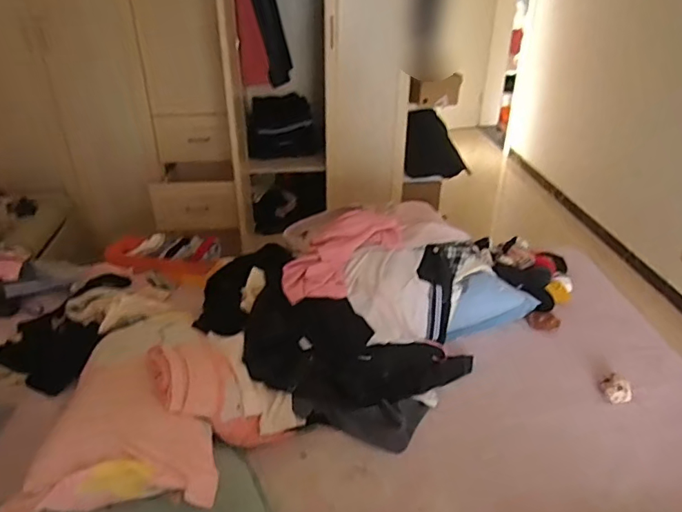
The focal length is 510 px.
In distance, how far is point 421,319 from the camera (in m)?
1.41

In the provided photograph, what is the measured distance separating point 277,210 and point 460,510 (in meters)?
2.10

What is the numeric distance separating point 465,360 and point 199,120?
185.5 centimetres

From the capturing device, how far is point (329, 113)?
2.62 metres

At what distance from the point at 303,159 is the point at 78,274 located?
1.38m

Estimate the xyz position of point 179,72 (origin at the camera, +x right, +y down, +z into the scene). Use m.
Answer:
(-0.761, -0.863, 2.424)

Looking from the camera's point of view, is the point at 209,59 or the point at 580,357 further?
the point at 209,59

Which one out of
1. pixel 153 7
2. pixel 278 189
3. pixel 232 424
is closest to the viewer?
pixel 232 424

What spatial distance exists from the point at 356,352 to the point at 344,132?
159.4 cm

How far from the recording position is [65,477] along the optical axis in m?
0.90

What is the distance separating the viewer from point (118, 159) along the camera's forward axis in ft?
8.38

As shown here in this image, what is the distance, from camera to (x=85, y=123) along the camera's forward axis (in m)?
2.50

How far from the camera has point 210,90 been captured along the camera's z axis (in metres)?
2.50

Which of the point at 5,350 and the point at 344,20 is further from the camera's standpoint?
the point at 344,20

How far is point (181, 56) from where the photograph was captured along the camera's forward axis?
7.875 ft

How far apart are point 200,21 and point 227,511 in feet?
6.90

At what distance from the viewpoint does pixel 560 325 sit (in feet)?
4.99

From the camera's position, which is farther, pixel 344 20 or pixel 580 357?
pixel 344 20

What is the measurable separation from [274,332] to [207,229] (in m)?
1.25

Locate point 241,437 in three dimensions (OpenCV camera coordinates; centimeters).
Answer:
(-21.3, 38.7, 109.3)

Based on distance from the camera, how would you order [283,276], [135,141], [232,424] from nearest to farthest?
[232,424], [283,276], [135,141]

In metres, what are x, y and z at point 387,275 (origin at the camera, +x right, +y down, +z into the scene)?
(0.131, 0.055, 1.433)

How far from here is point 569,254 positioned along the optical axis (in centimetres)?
188.5
